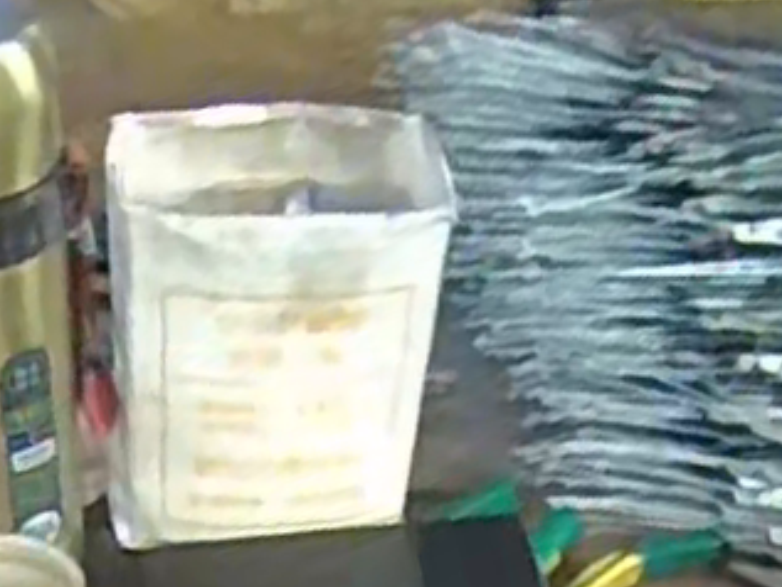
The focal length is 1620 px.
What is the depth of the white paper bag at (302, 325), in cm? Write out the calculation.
Opposite edges: (280, 103), (280, 535)
True size ~ 16.9 cm
Size in the image = 535 - 103 = 432 px
Distance = focal length * true size / size in the image = 1620 * 16.9 / 432 = 63.4 cm
